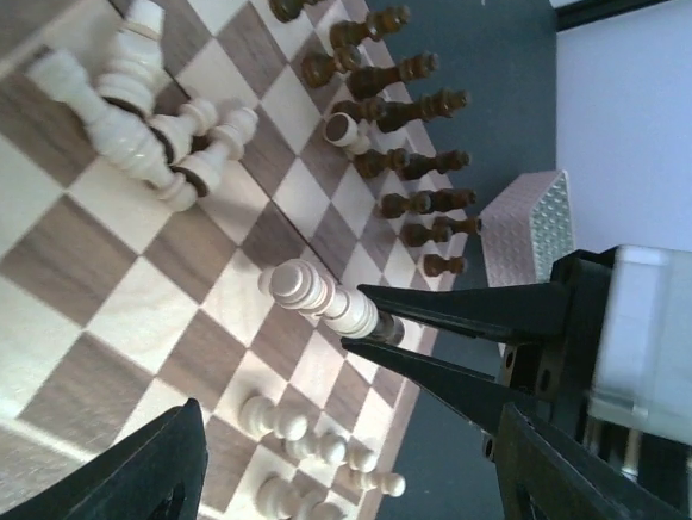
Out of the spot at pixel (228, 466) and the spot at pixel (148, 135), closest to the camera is the spot at pixel (148, 135).
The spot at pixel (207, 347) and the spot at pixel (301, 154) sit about 10.1cm from each other.
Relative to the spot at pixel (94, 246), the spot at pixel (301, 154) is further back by 7.7cm.
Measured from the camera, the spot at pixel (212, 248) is 18.3cm away.
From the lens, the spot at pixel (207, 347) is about 18.1cm away.
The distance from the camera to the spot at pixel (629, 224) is 70.0cm.
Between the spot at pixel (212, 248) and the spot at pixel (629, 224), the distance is 70.8cm.
